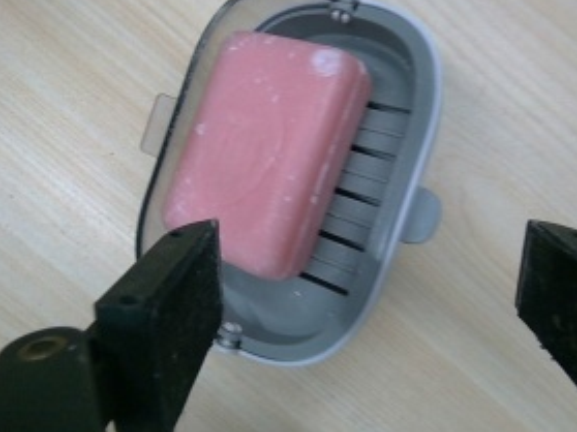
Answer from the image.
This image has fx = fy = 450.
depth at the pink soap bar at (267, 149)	6.3 in
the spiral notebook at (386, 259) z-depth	no spiral notebook in view
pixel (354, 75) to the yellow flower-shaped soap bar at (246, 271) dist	yellow flower-shaped soap bar not visible
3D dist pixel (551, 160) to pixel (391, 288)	3.8 in
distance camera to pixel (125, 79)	8.2 in
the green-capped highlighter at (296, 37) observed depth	green-capped highlighter not found
